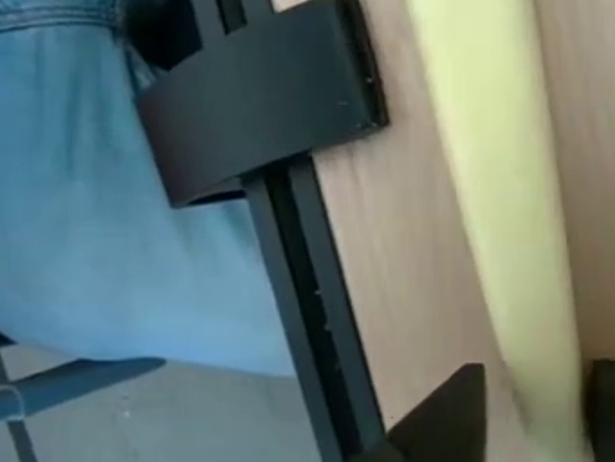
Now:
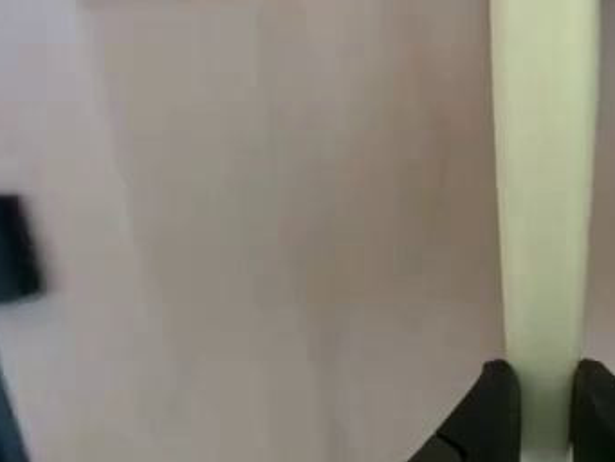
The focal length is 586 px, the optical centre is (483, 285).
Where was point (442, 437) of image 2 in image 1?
on the gripper
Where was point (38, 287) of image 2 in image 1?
out of view
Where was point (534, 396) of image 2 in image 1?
moved
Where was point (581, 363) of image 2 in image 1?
on the gripper
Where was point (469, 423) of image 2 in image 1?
on the gripper
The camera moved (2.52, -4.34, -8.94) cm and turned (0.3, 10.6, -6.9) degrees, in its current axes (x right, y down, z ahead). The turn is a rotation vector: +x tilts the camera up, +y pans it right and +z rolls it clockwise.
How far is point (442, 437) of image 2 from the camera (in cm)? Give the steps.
Same point in image 1: it moves with the camera, so can't triangulate
Depth by eye ~ 7.4 cm
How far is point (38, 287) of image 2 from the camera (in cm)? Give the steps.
Same point in image 1: out of view, so can't triangulate
Depth by eye ~ 14.0 cm
